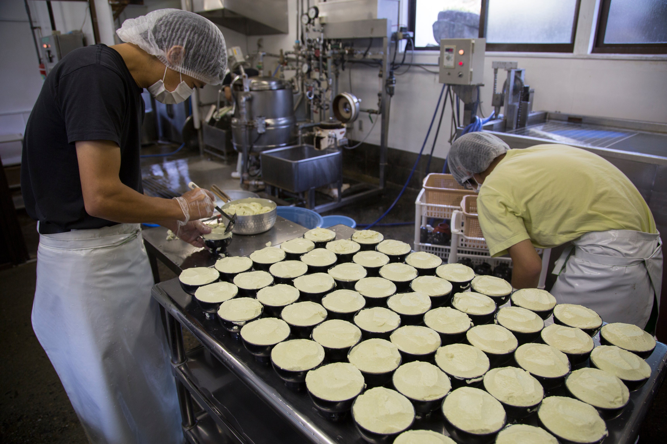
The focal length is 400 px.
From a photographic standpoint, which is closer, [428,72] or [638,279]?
[638,279]

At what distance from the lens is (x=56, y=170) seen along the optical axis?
120cm

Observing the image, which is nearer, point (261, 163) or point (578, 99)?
point (578, 99)

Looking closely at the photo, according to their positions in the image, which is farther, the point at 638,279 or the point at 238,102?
the point at 238,102

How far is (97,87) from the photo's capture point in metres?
1.07

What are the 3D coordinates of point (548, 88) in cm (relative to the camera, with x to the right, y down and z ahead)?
(170, -106, 318)

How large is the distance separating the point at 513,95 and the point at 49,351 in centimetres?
280

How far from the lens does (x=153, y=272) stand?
6.87 ft

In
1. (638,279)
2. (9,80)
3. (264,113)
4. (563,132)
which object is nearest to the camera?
(638,279)

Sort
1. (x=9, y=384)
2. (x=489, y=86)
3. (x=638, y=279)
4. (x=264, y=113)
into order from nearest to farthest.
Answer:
(x=638, y=279) < (x=9, y=384) < (x=489, y=86) < (x=264, y=113)

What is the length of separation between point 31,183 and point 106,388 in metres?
0.73

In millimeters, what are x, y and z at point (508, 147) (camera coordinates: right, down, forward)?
(764, -326, 1756)

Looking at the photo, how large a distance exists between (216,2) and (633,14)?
4613mm

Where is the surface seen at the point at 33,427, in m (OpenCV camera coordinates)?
(-1.40, 0.96, 1.87)

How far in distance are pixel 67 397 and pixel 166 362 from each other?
0.88 m

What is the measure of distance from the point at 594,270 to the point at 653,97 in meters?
1.91

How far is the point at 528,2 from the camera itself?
3.39 metres

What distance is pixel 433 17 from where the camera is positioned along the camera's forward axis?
4066mm

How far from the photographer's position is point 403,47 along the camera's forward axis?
421cm

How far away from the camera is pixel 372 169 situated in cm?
498

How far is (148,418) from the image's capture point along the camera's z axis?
5.03ft

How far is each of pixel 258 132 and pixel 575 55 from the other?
2.90 m

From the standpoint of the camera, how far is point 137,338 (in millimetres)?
1451
